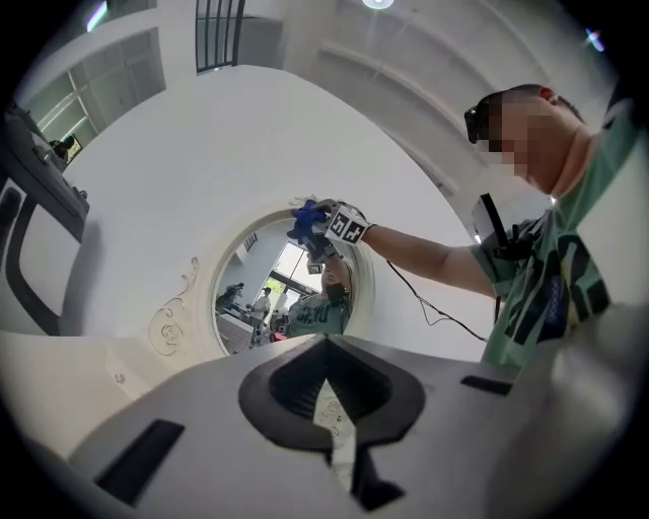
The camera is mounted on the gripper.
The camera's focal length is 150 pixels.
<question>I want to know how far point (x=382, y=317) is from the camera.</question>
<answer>522 mm.</answer>
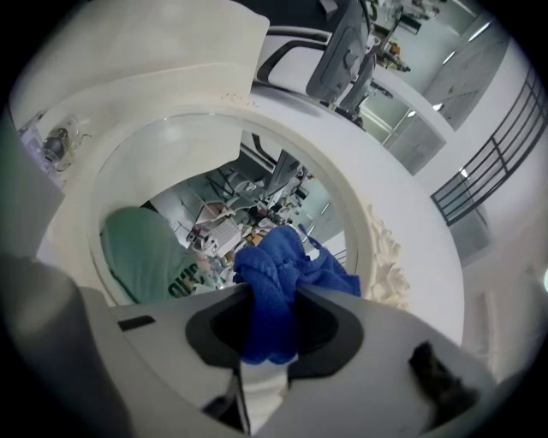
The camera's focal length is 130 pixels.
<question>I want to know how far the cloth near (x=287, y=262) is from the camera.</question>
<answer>107 mm.</answer>
